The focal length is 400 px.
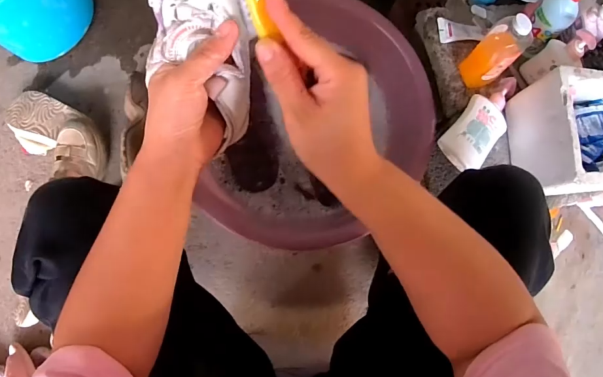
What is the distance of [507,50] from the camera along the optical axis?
53.0 centimetres

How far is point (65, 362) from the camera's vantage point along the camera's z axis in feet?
0.761

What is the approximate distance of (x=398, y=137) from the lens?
75.1 cm

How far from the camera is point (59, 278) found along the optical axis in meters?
0.290

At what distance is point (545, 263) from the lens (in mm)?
341

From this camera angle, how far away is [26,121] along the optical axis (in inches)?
28.13

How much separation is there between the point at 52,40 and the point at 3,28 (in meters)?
0.124

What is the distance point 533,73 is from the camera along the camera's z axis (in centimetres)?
63.8

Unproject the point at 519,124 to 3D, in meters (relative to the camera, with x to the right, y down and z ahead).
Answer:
(0.376, -0.093, 0.600)

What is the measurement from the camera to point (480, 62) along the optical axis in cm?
58.1

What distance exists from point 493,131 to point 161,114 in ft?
1.779

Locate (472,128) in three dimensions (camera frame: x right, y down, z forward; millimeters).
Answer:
(280, -86, 602)

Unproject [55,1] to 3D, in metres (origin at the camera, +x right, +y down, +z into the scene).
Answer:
(-0.471, -0.371, 0.618)

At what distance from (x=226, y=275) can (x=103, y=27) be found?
62.6cm

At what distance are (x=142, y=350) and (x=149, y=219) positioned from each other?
113 millimetres

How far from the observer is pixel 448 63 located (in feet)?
2.081
